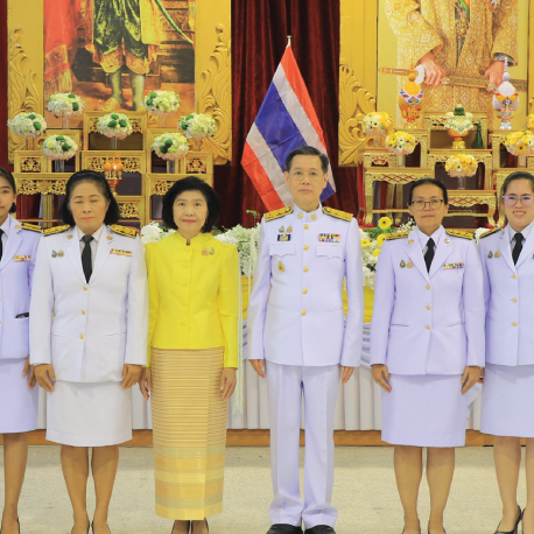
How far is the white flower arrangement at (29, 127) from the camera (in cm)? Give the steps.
Opposite edges: (7, 125), (46, 125)
Actual span ≈ 26.7 cm
Span in the image = 46 − 7 = 39 px
Focal length ≈ 1090 px
Depth = focal length × actual span / span in the image = 1090 × 26.7 / 39 = 746.2 cm
